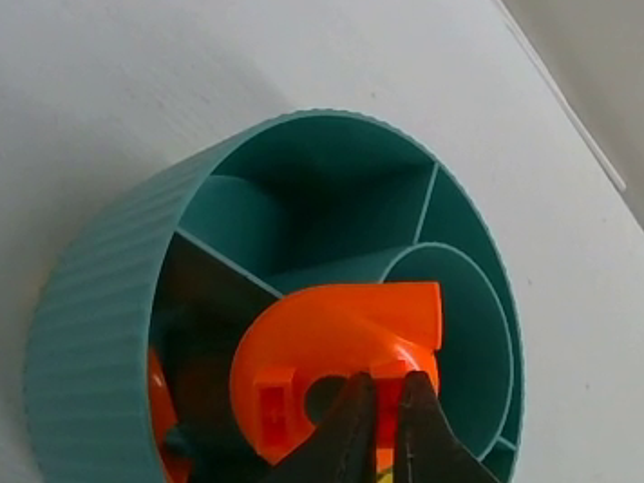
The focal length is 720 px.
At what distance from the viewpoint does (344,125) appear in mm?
221

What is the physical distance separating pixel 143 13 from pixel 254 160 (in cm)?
8.4

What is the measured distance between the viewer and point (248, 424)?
15.2cm

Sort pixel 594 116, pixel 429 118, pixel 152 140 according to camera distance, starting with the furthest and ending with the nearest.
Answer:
pixel 594 116
pixel 429 118
pixel 152 140

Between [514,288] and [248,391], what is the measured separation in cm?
30.3

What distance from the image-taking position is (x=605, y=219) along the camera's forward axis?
524 millimetres

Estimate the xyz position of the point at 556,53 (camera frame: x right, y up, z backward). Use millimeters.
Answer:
(175, 141, -525)

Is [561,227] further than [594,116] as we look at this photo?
No

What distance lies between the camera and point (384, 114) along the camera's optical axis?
1.222 ft

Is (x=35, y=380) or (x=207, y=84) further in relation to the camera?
(x=207, y=84)

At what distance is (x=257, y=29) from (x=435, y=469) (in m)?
0.27

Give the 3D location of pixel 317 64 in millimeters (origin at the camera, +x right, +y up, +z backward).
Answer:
(-1, 83, -347)

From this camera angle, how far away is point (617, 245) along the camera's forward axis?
1.743 ft

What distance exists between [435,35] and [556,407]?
0.24 meters

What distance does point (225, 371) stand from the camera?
21.6 cm

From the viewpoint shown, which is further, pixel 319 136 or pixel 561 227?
pixel 561 227

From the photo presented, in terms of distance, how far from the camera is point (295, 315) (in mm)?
153

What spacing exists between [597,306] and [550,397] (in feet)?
0.32

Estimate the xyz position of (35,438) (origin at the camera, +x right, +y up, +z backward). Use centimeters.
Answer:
(-7.8, -5.5, -20.4)

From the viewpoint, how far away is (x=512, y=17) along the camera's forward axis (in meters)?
0.51

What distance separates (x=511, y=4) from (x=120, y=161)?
0.34 m

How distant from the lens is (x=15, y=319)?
0.24 meters

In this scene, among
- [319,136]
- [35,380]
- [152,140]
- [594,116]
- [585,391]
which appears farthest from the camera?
[594,116]
